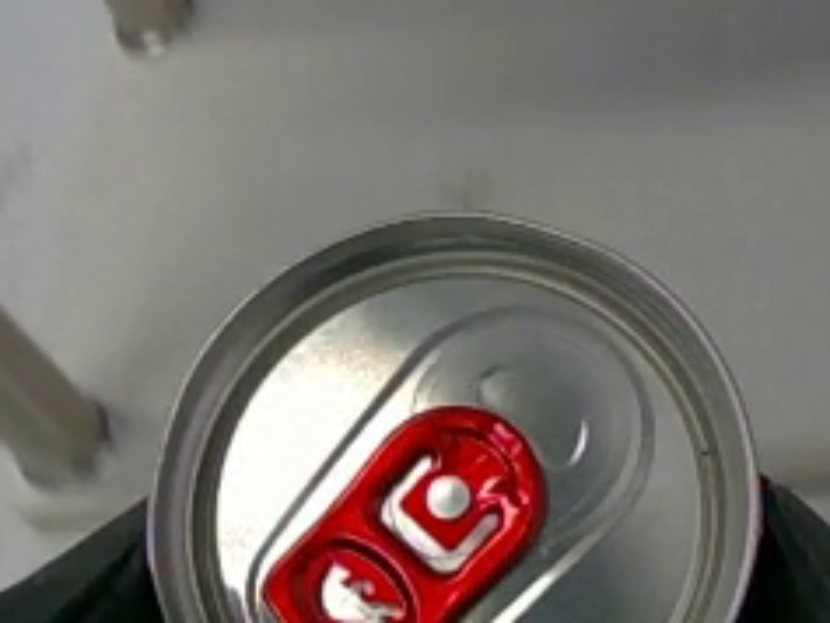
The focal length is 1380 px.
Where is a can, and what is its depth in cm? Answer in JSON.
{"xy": [457, 491], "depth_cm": 11.6}
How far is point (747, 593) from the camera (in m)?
0.11
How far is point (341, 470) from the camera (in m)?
0.12
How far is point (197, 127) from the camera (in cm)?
41.9
